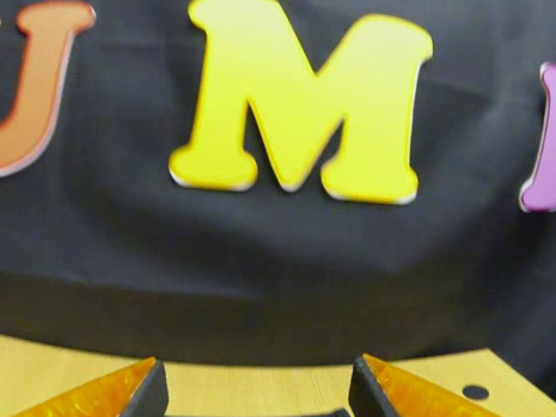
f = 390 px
Who's closer to the camera, the point at <177, 121> or the point at <374, 320>? Reply in plain English.
Going with the point at <177, 121>.

Please report the distance between the lens and the point at <274, 201>. Reply in plain English.
Around 466 millimeters.

How far away from the viewer does the point at <452, 286> sit? Reply in plain English.
Roughly 556 millimeters.

Could you tell me how far apart the point at <132, 274> and the point at <452, 286> really are? Reply in plain English.
Around 479 millimeters, point to point.

How far apart are the point at <274, 201> and the point at <193, 228> in real space, point to point? Reply in plain English.
They're about 107 millimeters apart.

Please report the distance between the lens and the point at <193, 228>. Reply in plain English.
461 millimeters or so.

What's the spatial distance between the point at <177, 121> and the point at <11, 102>? Reply in plain English.
It comes to 245 millimeters.

